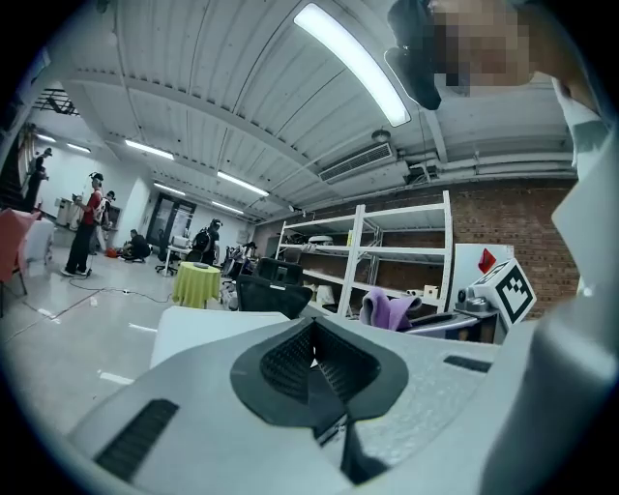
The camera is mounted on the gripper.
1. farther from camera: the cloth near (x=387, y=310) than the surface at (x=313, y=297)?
No
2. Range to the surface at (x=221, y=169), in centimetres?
313.3
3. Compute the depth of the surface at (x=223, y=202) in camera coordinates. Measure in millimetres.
4649
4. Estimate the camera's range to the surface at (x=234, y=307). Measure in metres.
1.095
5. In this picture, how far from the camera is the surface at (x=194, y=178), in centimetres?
352.4
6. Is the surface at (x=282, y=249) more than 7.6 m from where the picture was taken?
No
